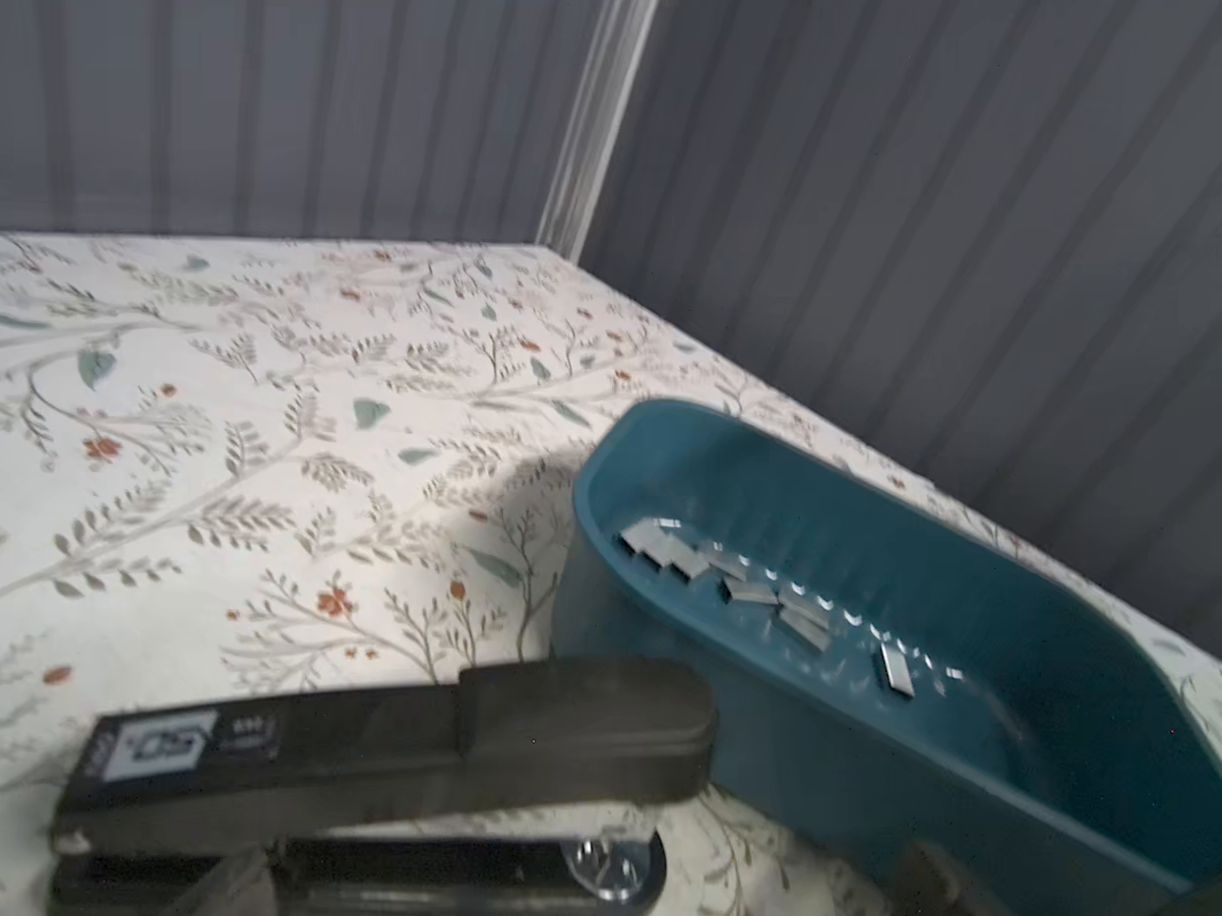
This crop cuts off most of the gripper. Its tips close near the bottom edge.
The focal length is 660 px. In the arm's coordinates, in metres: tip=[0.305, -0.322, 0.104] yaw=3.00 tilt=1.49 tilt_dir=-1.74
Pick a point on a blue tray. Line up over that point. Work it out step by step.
Blue tray: pixel (1043, 763)
Spot straight below the gripper: below the image
Error right in the image ≈ 0.248 m
Error up in the image ≈ 0.141 m
Image right, in the arm's axes = (cos(yaw), sin(yaw)) = (cos(3.00), sin(3.00)) = (-0.990, 0.141)
Image up, in the arm's axes = (-sin(yaw), cos(yaw)) = (-0.141, -0.990)
Move = error right * image right + error up * image up = 0.248 * (-0.990, 0.141) + 0.141 * (-0.141, -0.990) = (-0.265, -0.105) m
Target = tip + move = (0.305, -0.322) + (-0.265, -0.105) = (0.040, -0.427) m
Distance to move = sqrt((-0.265)^2 + (-0.105)^2) = 0.285 m
Lined up before moving (within 0.02 m)? 0.285 >= 0.02, so no
